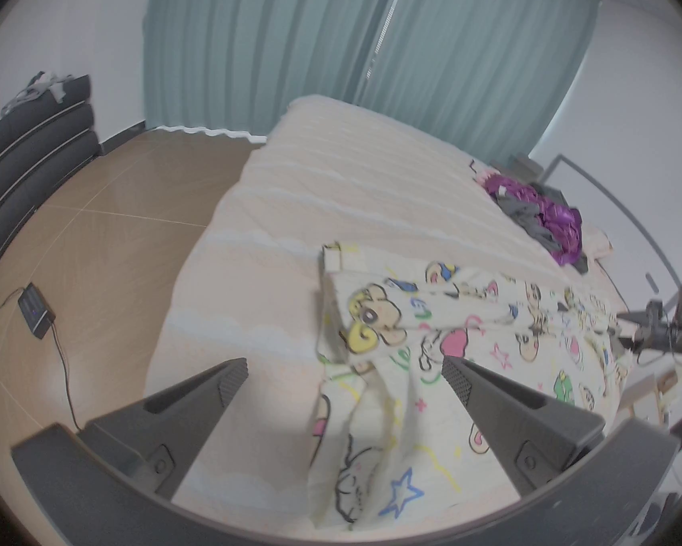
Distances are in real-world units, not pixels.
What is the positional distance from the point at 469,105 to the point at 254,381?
194.1 cm

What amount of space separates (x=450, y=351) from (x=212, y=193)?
40.53 inches

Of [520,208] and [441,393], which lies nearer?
[441,393]

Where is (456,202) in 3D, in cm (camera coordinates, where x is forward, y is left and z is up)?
(34.6, -21.8, 13.1)

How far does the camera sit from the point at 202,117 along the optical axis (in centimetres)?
113.4

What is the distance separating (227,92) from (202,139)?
386 millimetres

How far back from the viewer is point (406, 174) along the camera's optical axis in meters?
0.357

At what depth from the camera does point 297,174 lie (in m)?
0.243

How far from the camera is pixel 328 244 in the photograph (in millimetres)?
168

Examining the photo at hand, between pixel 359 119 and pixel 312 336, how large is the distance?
0.771 meters

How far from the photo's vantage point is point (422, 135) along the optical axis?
33.77 inches

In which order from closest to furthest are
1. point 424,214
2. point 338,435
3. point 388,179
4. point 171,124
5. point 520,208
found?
point 338,435 < point 424,214 < point 388,179 < point 520,208 < point 171,124

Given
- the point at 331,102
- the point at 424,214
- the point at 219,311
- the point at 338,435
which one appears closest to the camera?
the point at 338,435

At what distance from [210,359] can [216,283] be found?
0.051m

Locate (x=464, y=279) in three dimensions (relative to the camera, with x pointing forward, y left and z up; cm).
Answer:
(18.0, -11.7, -0.7)

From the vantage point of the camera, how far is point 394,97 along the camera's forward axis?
1.099 meters

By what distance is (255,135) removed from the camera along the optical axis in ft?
4.332

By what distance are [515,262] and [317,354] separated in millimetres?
344

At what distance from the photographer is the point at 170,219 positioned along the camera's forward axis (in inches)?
25.40

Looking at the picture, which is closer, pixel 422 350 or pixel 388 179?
pixel 422 350

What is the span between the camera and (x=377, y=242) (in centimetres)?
19.7

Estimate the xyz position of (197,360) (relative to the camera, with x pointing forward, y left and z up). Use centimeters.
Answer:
(9.3, 7.6, -4.7)

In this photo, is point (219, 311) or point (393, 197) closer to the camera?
point (219, 311)
